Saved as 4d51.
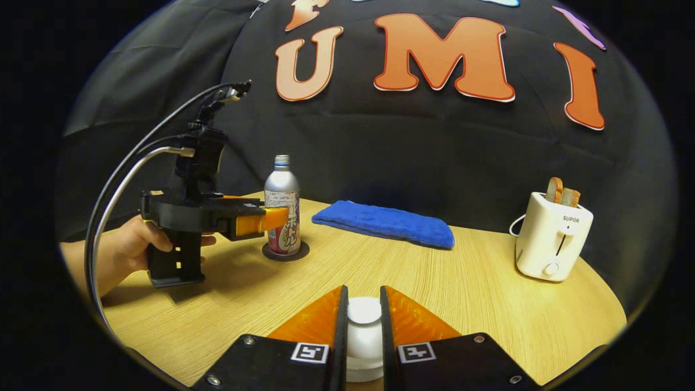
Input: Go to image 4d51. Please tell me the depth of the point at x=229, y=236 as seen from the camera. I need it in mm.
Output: The point at x=229, y=236 sits about 221 millimetres away.
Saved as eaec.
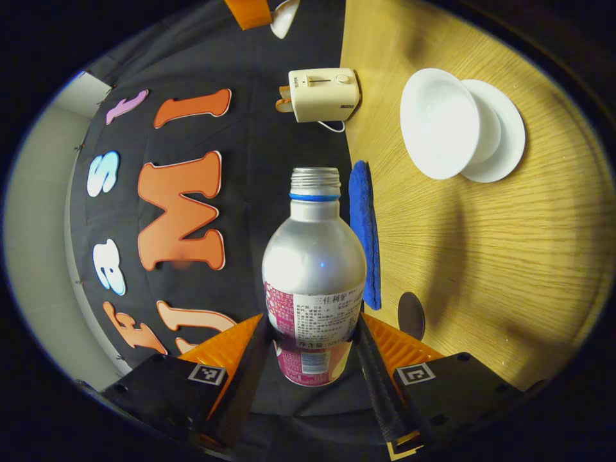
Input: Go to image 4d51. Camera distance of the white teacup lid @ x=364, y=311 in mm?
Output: 112 millimetres, roughly.
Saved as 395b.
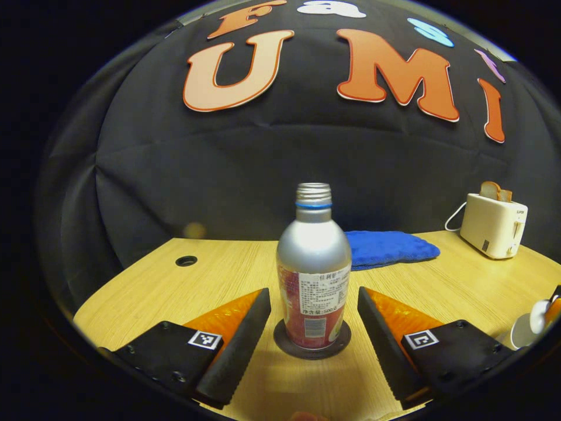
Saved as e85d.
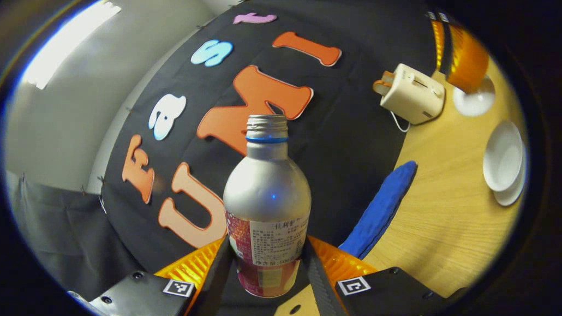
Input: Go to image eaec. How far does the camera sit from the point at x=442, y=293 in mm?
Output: Estimated at 157 millimetres.
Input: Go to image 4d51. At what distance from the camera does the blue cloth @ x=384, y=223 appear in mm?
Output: I'd say 551 millimetres.
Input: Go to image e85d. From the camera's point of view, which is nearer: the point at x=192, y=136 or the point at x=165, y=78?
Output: Going with the point at x=192, y=136.
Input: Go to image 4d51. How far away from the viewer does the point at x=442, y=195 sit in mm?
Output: 565 millimetres, roughly.
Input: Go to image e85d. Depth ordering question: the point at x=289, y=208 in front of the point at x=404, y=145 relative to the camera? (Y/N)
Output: Y
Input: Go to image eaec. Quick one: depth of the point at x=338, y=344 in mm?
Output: About 104 millimetres from the camera.
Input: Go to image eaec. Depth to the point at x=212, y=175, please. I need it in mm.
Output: Estimated at 478 millimetres.
